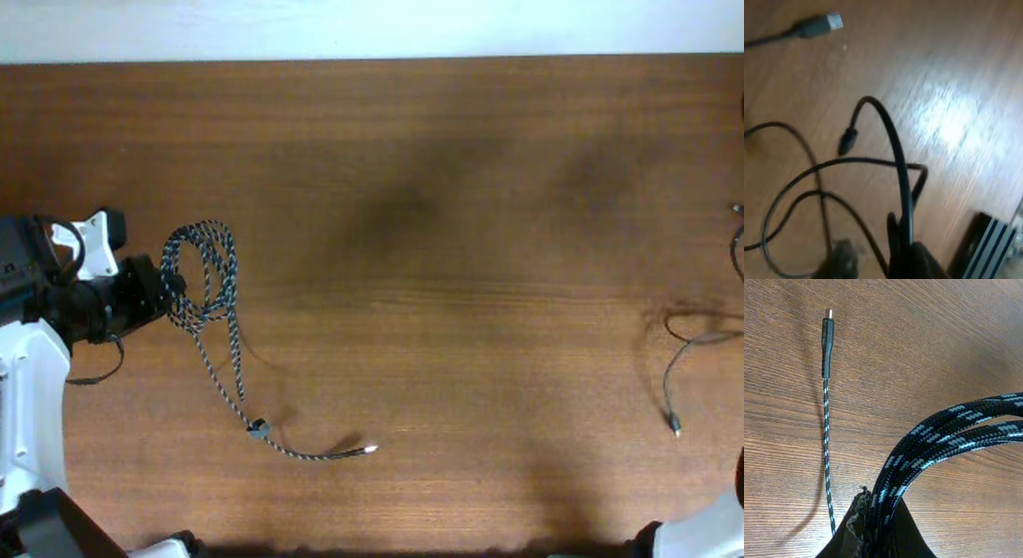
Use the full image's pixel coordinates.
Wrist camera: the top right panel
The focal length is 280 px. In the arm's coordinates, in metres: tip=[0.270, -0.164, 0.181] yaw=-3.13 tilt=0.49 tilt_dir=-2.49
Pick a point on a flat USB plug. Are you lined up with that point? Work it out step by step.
Flat USB plug: at (822, 24)
Where the gripper would land: (806, 162)
Offset right in the picture ≈ 0.019 m
Offset up in the picture ≈ 0.130 m
Picture right, in the arm's axes = (cos(yaw), sin(yaw)) = (cos(-3.13), sin(-3.13)) = (-1.000, -0.012)
Picture up, in the arm's axes = (-sin(yaw), cos(yaw)) = (0.012, -1.000)
Move = offset right · picture right + offset up · picture up = 0.019 · (-1.000, -0.012) + 0.130 · (0.012, -1.000) = (-0.017, -0.130) m
Target = tip + move = (0.270, -0.164) + (-0.017, -0.130) = (0.253, -0.294) m
Length of the move = √((-0.017)² + (-0.130)²) = 0.131 m
Lined up (within 0.02 m)? 0.131 ≥ 0.02, so no
